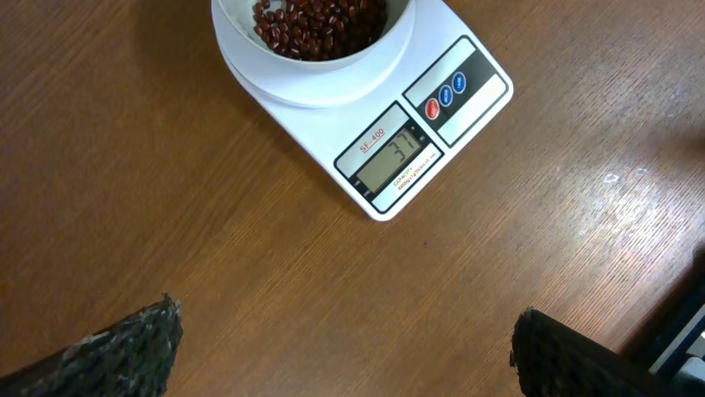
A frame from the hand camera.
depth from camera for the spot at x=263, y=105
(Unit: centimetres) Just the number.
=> 26.0
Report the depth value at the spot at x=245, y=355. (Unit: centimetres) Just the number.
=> 28.2
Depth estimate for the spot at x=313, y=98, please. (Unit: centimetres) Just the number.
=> 23.8
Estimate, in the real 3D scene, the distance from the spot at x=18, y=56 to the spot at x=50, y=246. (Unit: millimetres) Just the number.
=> 151
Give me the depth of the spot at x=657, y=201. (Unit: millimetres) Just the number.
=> 299
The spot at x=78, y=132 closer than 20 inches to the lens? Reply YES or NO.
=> YES
